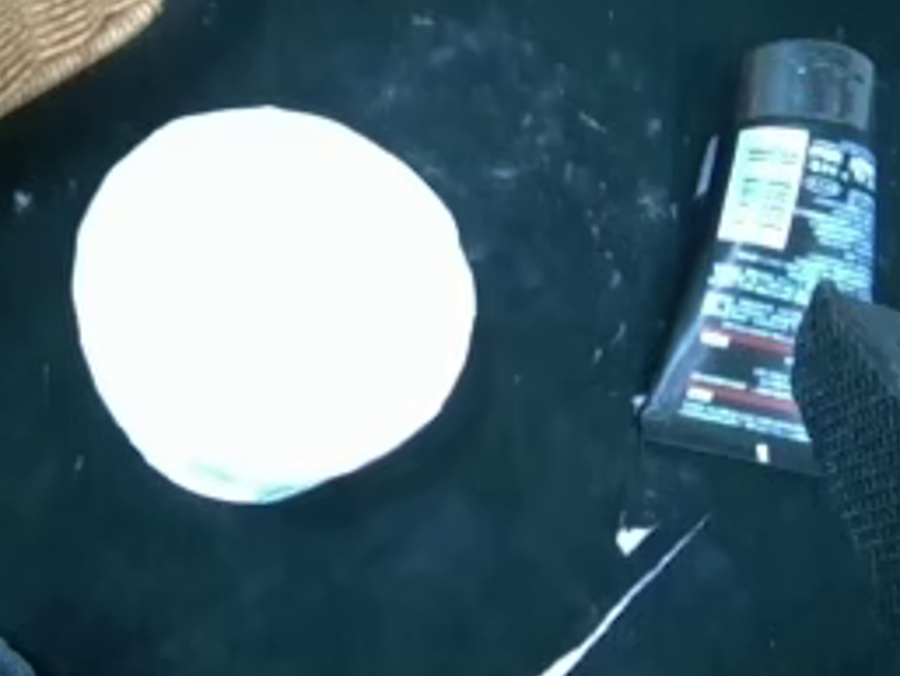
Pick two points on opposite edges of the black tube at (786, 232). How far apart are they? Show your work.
Physical size ≈ 12.9 cm
Opposite edges: (732, 454), (833, 42)
Apparent size = √((833 − 732)² + (454 − 42)²) = 424 px
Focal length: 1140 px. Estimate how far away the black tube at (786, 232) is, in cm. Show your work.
Depth = focal length × physical size / apparent size = 1140 × 12.9 / 424 = 34.7 cm
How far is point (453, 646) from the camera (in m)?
0.305
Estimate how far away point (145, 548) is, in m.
0.299
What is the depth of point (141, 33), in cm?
35.3
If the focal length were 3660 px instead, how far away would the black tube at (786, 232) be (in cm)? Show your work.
Depth = focal length × physical size / apparent size = 3660 × 12.9 / 424 = 111.4 cm
